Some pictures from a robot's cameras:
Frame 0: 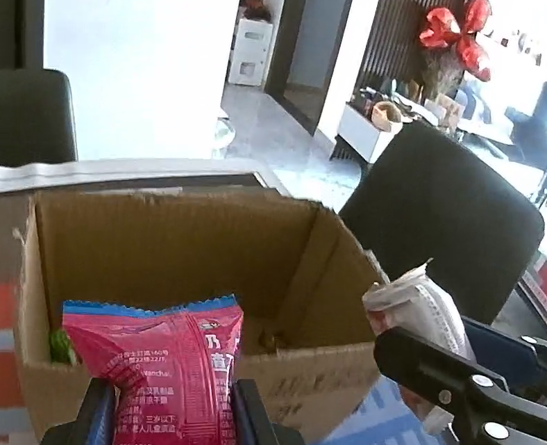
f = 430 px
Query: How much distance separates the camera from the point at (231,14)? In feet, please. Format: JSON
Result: {"answer_ft": 4.2}
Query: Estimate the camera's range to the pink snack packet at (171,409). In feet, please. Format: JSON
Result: {"answer_ft": 0.3}
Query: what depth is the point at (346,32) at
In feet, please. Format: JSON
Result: {"answer_ft": 8.3}
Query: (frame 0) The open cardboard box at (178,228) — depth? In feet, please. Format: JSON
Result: {"answer_ft": 1.0}
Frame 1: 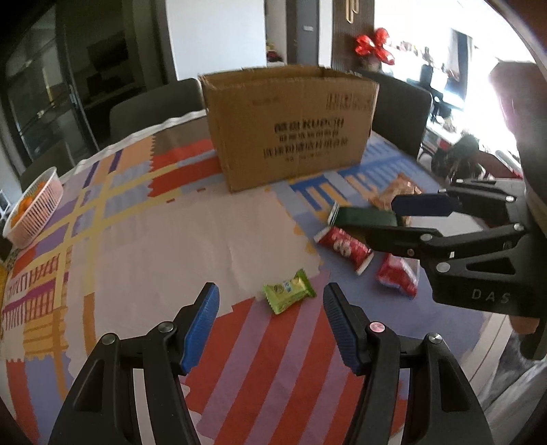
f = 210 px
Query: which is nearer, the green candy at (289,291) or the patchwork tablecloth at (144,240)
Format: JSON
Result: {"answer": "green candy"}
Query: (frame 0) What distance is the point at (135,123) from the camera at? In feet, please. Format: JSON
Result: {"answer_ft": 4.5}
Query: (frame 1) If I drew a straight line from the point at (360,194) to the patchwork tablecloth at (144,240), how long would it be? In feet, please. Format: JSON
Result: {"answer_ft": 1.0}
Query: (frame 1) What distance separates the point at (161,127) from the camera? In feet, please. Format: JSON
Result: {"answer_ft": 1.6}
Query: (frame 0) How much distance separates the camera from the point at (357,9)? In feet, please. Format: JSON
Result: {"answer_ft": 7.8}
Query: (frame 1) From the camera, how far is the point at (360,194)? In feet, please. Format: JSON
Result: {"answer_ft": 0.9}
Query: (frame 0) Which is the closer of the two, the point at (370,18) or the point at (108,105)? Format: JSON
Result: {"answer": "point at (108,105)"}
